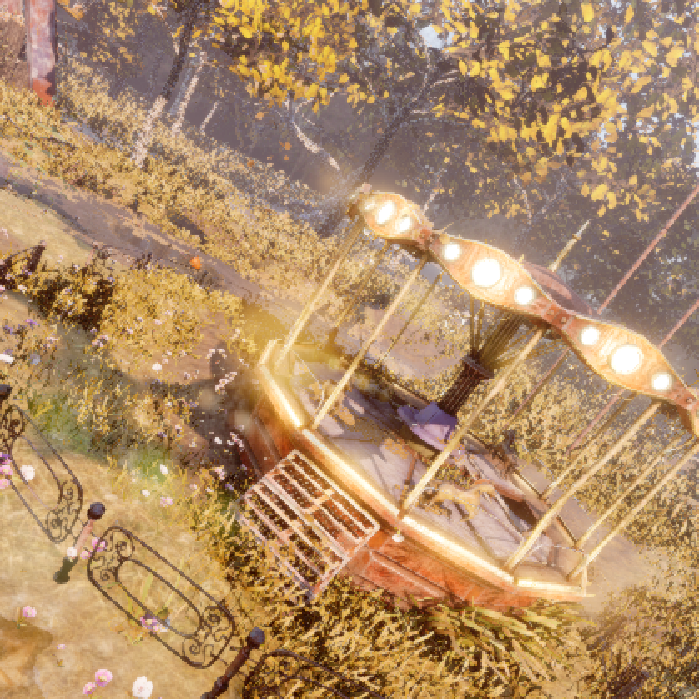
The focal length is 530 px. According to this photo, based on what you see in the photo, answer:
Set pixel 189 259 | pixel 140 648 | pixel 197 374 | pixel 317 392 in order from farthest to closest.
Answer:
1. pixel 189 259
2. pixel 197 374
3. pixel 317 392
4. pixel 140 648

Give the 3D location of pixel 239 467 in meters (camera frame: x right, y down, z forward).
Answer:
(-2.14, 2.30, 9.93)

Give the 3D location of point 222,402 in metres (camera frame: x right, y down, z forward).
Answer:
(-2.75, 1.17, 11.15)

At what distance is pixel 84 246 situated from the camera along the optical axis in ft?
48.0

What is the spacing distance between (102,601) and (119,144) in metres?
37.9

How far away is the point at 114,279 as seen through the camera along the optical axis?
1243 cm

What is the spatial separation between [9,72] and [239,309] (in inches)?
1087

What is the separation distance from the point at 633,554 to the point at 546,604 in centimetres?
625

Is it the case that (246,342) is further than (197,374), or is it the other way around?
(246,342)

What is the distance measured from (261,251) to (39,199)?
13.3m

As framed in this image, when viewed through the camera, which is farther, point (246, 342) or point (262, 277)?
point (262, 277)

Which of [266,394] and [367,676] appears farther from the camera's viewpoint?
[266,394]

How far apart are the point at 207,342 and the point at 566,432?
53.0 feet

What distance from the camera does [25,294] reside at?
9.96 metres

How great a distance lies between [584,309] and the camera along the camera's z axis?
375 inches

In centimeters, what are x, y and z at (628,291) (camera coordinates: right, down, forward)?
(2211, -445, 4610)

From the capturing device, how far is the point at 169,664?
5063mm

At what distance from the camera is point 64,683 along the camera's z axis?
4.29 meters

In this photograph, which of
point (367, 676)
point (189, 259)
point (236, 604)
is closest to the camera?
point (236, 604)

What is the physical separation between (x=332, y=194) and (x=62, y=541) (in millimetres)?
73501

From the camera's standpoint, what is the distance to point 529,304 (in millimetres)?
7156

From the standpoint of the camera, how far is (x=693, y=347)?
45.8 m

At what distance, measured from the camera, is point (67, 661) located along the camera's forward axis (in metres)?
4.48
